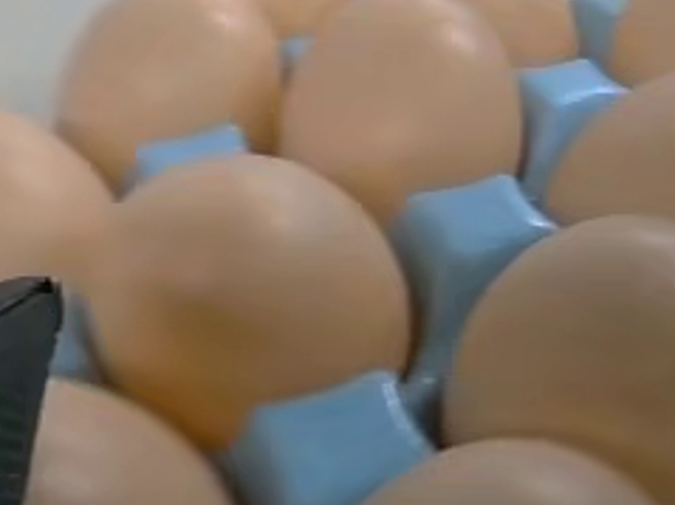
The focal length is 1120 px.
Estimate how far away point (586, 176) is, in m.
0.17
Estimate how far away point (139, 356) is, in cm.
14.0
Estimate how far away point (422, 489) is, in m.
0.11
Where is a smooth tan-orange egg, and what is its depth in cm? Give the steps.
Location: (252, 289)
Endpoints: (100, 347), (379, 230)
Apparent size = √((379 − 100)² + (347 − 230)²) = 303 px
True size ≈ 4.0 cm
Depth = focal length × true size / apparent size = 1120 × 4.0 / 303 = 14.8 cm
